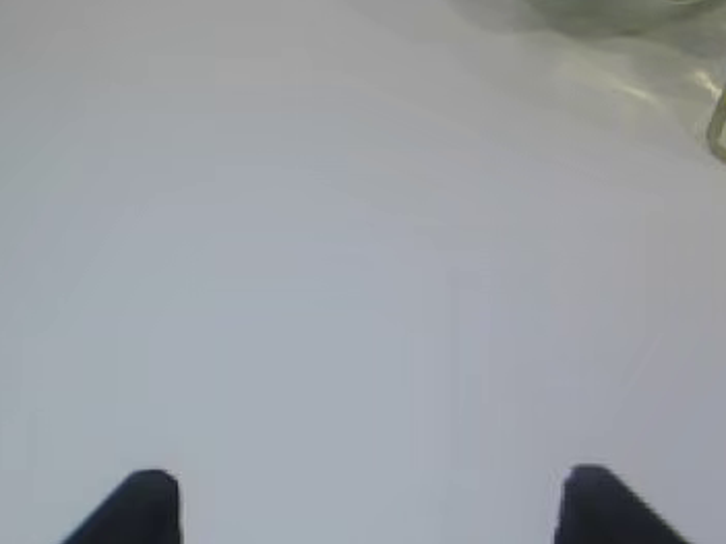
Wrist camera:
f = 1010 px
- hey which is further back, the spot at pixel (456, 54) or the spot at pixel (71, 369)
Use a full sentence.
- Of the spot at pixel (456, 54) and the spot at pixel (71, 369), the camera is farther from the spot at pixel (456, 54).
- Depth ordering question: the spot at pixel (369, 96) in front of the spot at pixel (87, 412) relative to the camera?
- no
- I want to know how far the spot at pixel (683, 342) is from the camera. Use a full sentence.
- The spot at pixel (683, 342) lies at roughly 427 mm from the camera.
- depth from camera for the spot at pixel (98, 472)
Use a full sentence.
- The distance between the lens and the spot at pixel (98, 472) is 384 mm.
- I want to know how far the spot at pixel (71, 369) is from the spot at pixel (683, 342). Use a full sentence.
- The spot at pixel (71, 369) and the spot at pixel (683, 342) are 252 mm apart.
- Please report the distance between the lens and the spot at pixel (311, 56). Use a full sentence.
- From the look of it, the spot at pixel (311, 56) is 533 mm from the camera.
